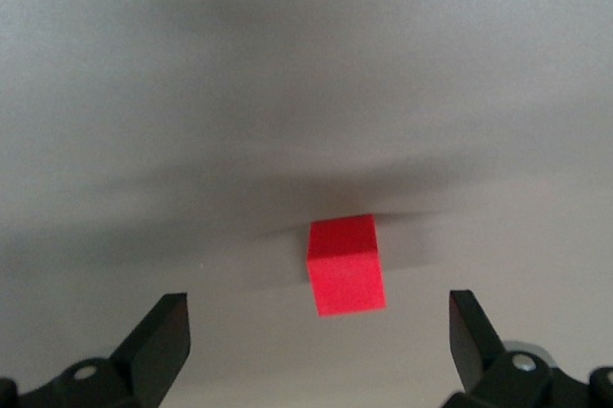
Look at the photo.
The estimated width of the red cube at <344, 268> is 0.03 meters.
